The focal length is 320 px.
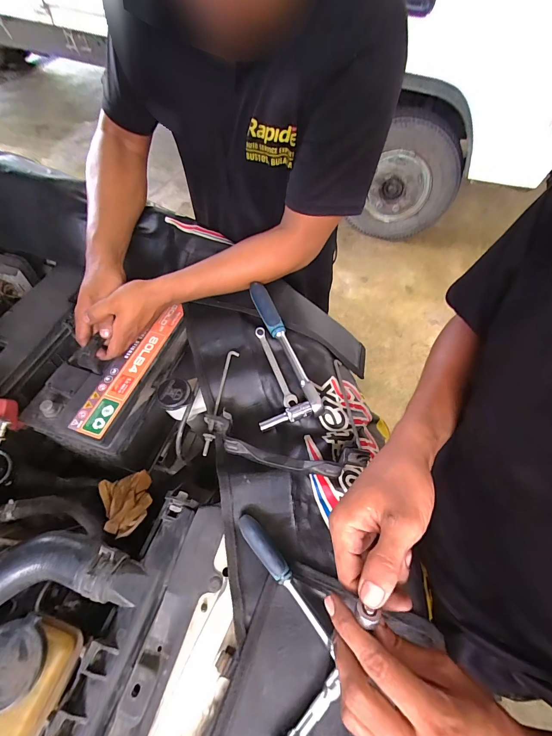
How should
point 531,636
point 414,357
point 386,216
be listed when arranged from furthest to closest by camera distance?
point 386,216 → point 414,357 → point 531,636

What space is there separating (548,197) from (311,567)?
1.373ft

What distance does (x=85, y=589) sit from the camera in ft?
1.116

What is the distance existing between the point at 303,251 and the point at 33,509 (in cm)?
55.5

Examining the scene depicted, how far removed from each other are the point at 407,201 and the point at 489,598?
105.06 inches

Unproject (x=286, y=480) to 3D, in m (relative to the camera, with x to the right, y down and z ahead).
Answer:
(0.014, 0.144, 0.415)

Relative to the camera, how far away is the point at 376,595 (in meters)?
0.239

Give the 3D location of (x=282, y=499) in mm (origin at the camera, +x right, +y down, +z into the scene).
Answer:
(8, 166, 411)

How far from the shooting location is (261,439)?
0.457m

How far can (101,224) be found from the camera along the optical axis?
18.74 inches

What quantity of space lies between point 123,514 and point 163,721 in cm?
22.0

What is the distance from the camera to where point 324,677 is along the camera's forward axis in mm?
326

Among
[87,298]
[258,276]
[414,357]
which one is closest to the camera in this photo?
[87,298]

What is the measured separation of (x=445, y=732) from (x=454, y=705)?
19mm

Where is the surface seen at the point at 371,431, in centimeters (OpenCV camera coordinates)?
(14.9, 9.8, 50.6)

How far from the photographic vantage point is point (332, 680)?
0.322 meters

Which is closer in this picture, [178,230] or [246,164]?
[246,164]

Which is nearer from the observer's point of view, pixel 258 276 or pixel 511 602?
pixel 511 602

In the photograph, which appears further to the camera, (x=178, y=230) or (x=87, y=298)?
(x=178, y=230)

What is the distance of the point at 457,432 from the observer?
0.338 m

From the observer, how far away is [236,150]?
46.8cm

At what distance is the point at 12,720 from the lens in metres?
0.291

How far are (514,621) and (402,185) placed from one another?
2568 mm
